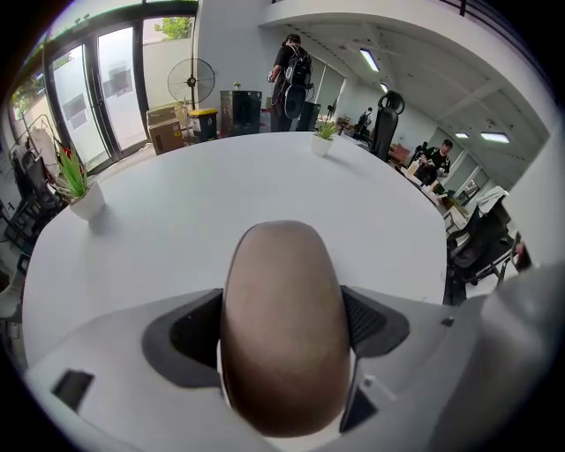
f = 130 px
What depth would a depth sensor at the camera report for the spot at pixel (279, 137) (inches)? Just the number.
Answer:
14.5
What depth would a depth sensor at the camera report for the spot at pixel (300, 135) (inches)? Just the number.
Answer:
16.6
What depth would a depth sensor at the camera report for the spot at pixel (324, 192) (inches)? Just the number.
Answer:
8.8
